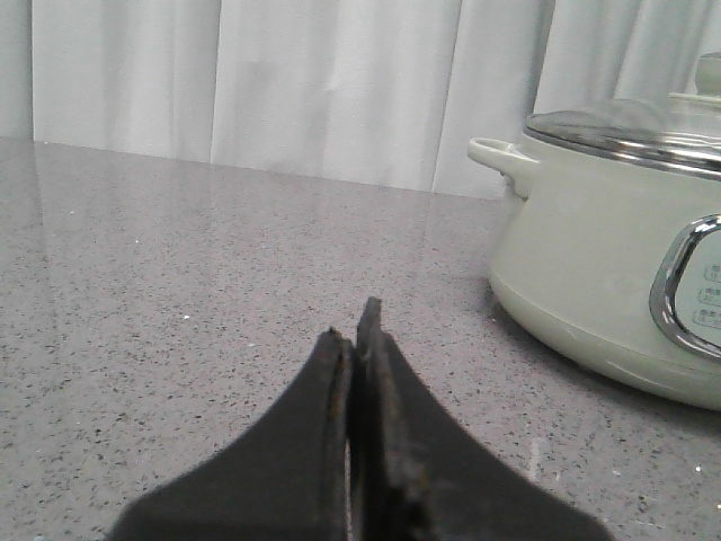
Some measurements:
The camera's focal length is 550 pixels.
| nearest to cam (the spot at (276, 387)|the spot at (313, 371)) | The spot at (313, 371). |
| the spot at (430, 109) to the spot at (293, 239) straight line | 0.33 meters. |
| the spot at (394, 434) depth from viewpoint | 0.08 meters. |
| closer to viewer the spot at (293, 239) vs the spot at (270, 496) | The spot at (270, 496). |
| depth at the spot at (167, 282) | 0.40 meters. |
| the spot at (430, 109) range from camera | 0.74 meters. |
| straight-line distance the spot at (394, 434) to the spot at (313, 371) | 0.03 meters. |
